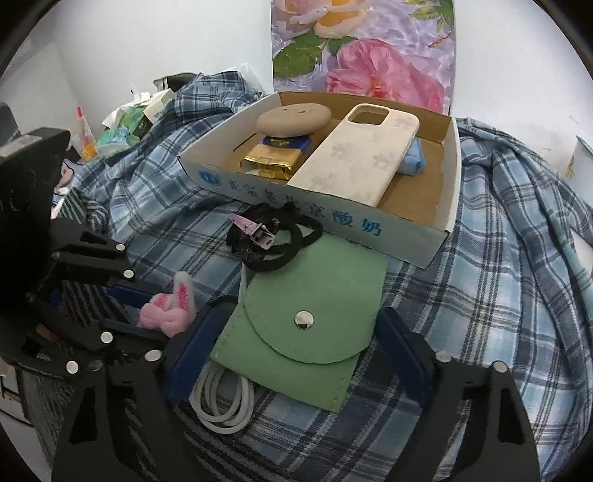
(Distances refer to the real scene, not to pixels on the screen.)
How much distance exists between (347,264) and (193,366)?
0.094 meters

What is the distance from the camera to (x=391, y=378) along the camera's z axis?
0.315 ft

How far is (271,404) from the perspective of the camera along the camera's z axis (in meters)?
0.098

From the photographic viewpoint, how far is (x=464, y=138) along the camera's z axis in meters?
0.185

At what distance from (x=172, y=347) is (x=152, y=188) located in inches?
10.27

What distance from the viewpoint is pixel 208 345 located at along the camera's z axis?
8.9cm

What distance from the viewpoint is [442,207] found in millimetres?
131

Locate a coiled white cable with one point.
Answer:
(222, 400)

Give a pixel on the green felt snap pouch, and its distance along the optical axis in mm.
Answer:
(311, 326), 107 mm

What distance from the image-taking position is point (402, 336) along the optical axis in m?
0.083

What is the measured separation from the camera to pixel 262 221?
13.0cm

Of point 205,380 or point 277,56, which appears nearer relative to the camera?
point 205,380

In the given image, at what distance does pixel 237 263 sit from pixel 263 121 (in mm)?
155

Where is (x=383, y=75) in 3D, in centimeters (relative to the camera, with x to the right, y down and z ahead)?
(12.0, -23.5, 22.8)

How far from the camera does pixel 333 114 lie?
0.847 feet

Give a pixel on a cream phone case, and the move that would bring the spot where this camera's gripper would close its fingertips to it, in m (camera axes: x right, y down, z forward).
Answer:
[363, 155], offset (0.053, -0.110, 0.037)

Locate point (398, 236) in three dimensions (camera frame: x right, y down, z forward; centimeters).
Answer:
(5.8, -0.6, 12.1)

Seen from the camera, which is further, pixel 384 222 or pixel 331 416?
pixel 384 222

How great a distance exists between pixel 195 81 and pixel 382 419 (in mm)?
537

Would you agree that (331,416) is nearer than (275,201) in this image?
Yes
